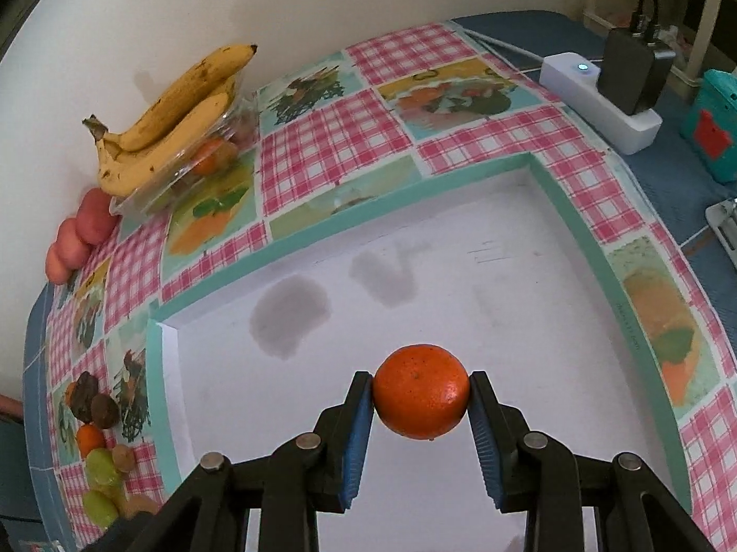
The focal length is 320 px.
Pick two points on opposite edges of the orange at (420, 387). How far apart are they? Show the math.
Actual span ≈ 3.4 cm
Opposite edges: (420, 344), (420, 439)
Apparent span = 439 - 344 = 95 px
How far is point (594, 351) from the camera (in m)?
0.16
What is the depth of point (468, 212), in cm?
19.5
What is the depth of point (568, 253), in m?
0.17
